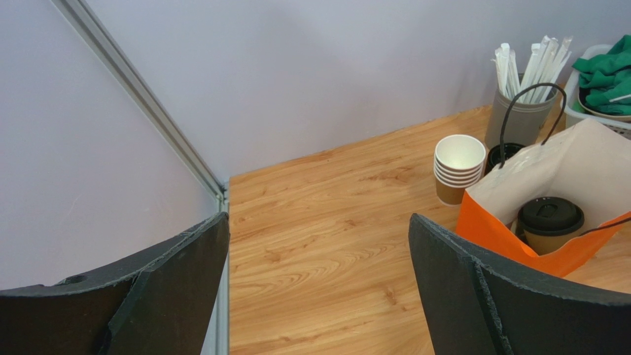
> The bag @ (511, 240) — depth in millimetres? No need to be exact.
364 mm
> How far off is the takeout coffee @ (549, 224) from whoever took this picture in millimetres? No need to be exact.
494 mm
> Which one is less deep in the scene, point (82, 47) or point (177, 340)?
point (177, 340)
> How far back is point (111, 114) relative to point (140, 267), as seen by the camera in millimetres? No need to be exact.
478 mm
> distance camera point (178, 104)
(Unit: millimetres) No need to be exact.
696 mm
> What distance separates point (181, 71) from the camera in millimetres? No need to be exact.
642 mm
